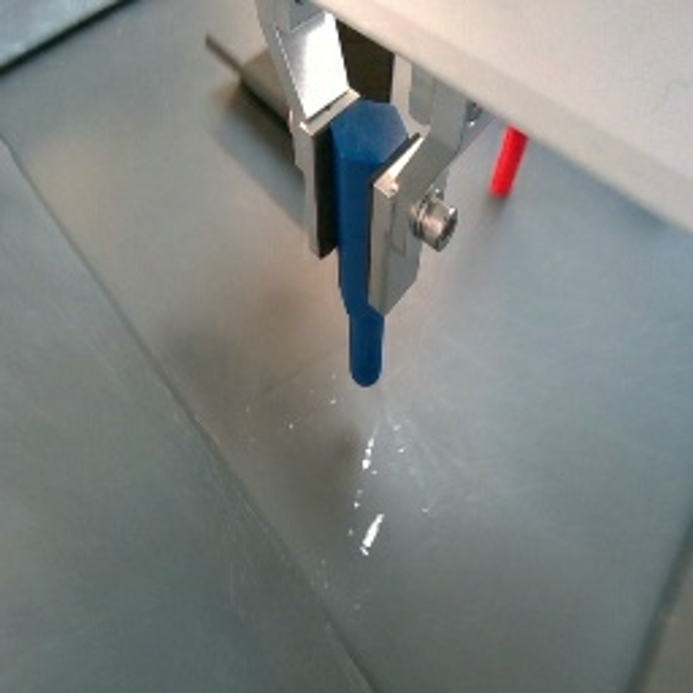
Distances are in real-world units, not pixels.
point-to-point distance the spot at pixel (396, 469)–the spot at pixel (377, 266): 11.9 cm
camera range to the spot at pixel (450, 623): 19.9 cm
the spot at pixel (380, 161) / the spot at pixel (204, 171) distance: 23.4 cm
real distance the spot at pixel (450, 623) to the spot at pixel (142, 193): 29.4 cm
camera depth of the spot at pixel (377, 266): 13.4 cm
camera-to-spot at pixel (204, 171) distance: 32.1 cm
